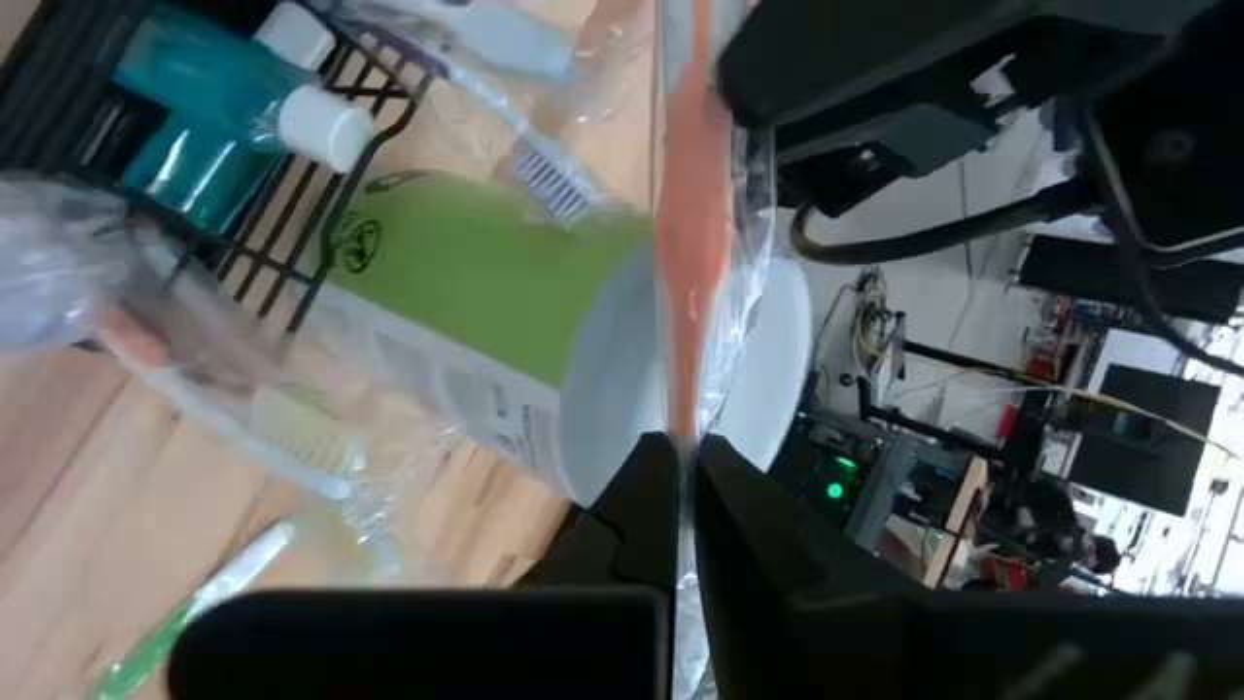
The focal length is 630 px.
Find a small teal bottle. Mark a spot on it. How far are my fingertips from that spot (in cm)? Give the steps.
Where the fingertips would meet: at (682, 459), depth ≈ 10.9 cm
Small teal bottle: at (236, 86), depth ≈ 20.3 cm
Forward = object depth - fingertip depth = 20.3 - 10.9 = 9.4 cm
Right of the fingertips ≈ -13.6 cm
Down from the fingertips ≈ -10.5 cm
Straight-line distance = √(forward² + right² + down²) = √(9.4² + (-13.6)² + (-10.5)²) = 19.6 cm
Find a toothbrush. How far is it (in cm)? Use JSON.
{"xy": [127, 667], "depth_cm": 28.7}
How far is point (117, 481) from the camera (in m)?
0.263
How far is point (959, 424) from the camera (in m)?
3.592
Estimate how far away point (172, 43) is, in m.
0.207
